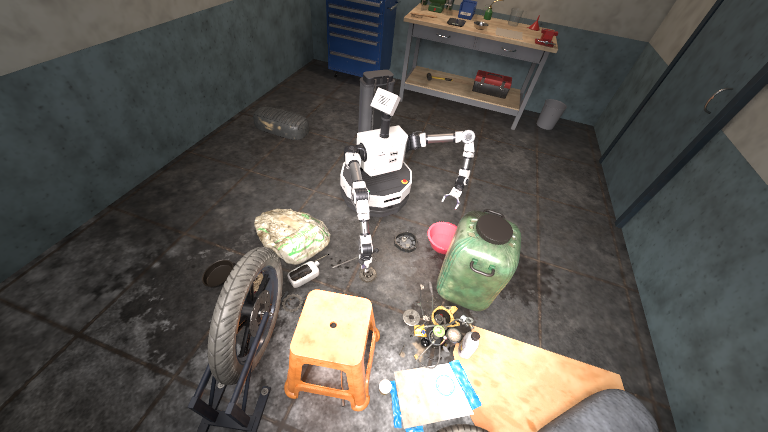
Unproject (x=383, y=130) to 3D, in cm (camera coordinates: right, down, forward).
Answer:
(-0.3, -57.0, 207.3)

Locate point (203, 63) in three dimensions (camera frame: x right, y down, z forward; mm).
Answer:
(-1560, -1318, 2689)

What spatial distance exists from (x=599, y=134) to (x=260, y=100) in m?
3.898

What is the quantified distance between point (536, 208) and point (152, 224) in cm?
300.5

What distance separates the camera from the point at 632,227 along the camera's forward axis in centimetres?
249.1

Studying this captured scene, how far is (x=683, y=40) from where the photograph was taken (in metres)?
2.593

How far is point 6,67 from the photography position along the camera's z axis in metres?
1.582

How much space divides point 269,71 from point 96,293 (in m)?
2.761

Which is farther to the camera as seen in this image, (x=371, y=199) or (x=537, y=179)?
(x=537, y=179)

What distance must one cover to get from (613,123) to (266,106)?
376.6 centimetres

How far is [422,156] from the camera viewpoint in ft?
10.047

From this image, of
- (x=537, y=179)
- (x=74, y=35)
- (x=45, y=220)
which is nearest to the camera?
(x=74, y=35)

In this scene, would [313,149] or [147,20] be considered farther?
[313,149]

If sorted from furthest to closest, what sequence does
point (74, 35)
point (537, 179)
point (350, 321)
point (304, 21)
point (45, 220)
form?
1. point (304, 21)
2. point (537, 179)
3. point (45, 220)
4. point (74, 35)
5. point (350, 321)

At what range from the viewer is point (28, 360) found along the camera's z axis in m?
1.562

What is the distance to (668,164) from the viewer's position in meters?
2.257

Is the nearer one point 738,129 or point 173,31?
point 738,129

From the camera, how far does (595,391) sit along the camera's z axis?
1.715m

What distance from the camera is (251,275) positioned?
4.365 ft

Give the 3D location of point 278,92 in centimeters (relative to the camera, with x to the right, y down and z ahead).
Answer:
(-124.0, -145.2, 365.9)

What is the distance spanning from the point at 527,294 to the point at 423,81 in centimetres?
267.8

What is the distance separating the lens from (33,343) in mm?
1616

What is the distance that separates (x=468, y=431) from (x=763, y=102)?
2.372 meters
